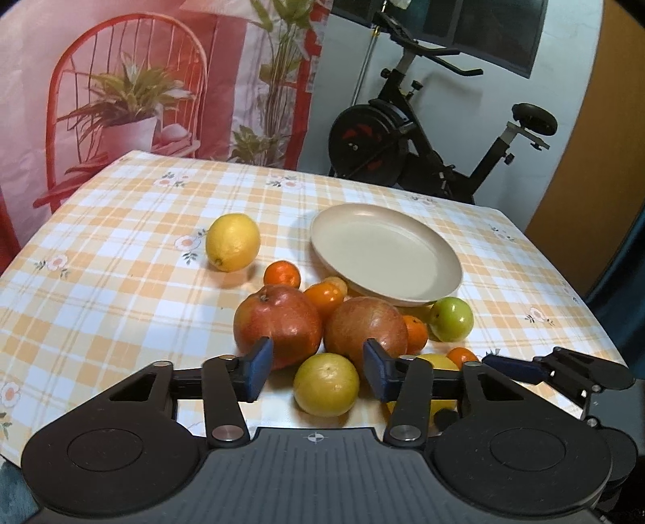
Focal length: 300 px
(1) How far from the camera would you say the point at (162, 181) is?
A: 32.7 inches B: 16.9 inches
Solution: B
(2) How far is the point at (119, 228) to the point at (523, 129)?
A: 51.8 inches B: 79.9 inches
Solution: A
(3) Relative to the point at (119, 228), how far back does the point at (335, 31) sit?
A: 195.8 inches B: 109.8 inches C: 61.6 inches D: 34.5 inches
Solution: D
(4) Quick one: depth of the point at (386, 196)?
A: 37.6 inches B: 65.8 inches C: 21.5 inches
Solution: C
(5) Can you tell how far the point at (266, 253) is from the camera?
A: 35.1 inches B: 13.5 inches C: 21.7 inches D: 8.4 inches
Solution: B
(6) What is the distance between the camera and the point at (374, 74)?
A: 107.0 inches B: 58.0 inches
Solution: B
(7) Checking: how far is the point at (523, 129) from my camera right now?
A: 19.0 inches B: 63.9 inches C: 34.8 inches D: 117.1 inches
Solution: C
